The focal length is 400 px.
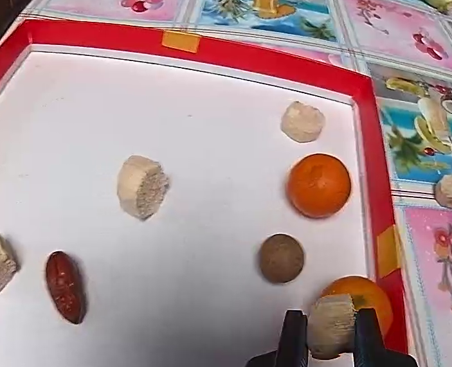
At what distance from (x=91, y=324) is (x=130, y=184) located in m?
0.066

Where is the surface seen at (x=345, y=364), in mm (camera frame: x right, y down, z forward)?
(53, 84, 162)

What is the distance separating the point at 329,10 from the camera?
0.364 meters

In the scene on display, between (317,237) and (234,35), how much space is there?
7.55 inches

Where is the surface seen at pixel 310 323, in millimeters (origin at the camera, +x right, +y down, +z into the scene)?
(23, 40, 106)

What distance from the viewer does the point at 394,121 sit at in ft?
0.900

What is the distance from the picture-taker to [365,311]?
10.8 centimetres

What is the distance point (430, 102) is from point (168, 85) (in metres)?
0.211

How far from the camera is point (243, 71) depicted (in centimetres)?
26.8

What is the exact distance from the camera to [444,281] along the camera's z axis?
197 millimetres

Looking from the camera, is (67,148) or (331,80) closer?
(67,148)

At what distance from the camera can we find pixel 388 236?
183mm

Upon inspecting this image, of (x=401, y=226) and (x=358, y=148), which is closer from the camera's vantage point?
(x=401, y=226)

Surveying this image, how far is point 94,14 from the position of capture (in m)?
0.314

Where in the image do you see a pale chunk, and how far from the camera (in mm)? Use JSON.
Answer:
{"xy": [331, 328], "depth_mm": 103}

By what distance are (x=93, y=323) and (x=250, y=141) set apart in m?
0.135

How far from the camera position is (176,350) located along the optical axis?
0.529 feet

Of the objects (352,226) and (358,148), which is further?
(358,148)
